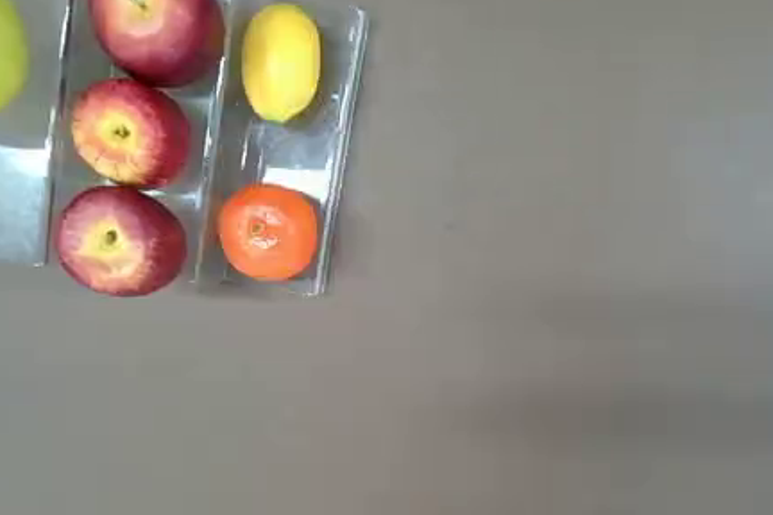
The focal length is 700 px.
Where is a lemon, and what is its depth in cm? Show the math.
Location: (281, 40)
Edge pixels: (281, 4), (281, 122)
Apparent span = 122 - 4 = 118 px
Actual span: about 8.1 cm
Distance = focal length * actual span / apparent span = 700 * 8.1 / 118 = 48.1 cm
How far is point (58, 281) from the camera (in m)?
0.60
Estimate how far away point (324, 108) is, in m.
0.57
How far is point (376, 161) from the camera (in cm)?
58.7
